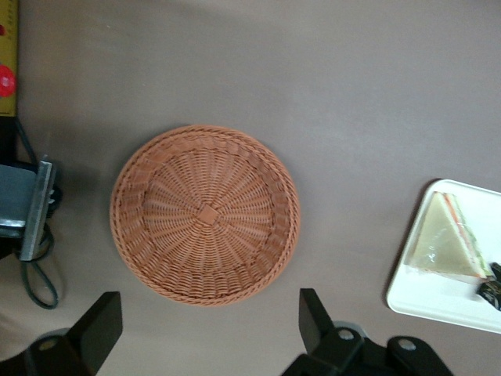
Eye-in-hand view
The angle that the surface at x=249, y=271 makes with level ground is 55°.
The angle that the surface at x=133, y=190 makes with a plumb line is 31°.
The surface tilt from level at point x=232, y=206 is 3°.
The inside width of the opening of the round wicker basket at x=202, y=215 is 27.5cm.
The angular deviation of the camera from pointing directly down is 12°.
